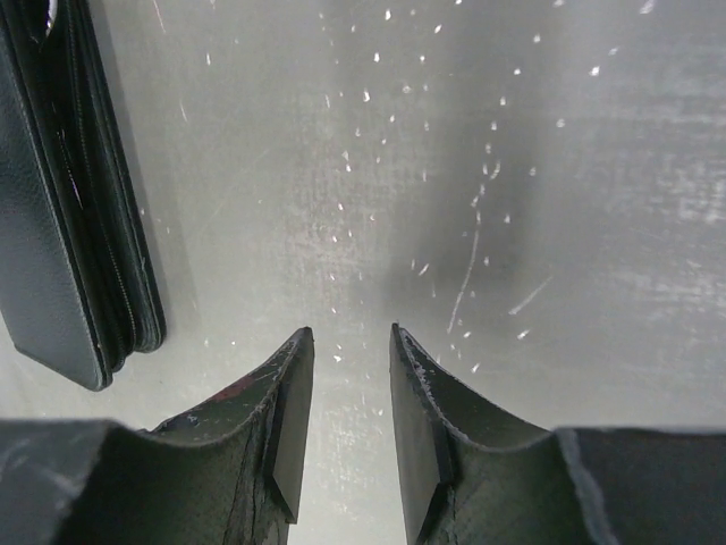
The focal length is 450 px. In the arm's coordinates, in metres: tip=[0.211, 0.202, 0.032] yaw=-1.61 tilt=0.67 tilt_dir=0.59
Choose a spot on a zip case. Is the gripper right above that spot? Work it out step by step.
Zip case: pixel (79, 294)
Spot straight below the gripper: (378, 310)
Gap right in the image ≈ -0.134 m
Gap up in the image ≈ -0.007 m, after correcting for the viewing angle (in raw pixels, the point is above the landing spot)
Image right, in the arm's axes = (cos(yaw), sin(yaw)) = (cos(-1.61), sin(-1.61)) = (-0.039, -0.999)
Image up, in the arm's axes = (-sin(yaw), cos(yaw)) = (0.999, -0.039)
Move = gap right · image right + gap up · image up = -0.134 · (-0.039, -0.999) + (-0.007) · (0.999, -0.039) = (-0.002, 0.134) m
Goal = tip + move = (0.211, 0.202) + (-0.002, 0.134) = (0.209, 0.336) m
Length of the move = √((-0.002)² + 0.134²) = 0.134 m
Lined up (within 0.02 m)? 0.134 ≥ 0.02, so no
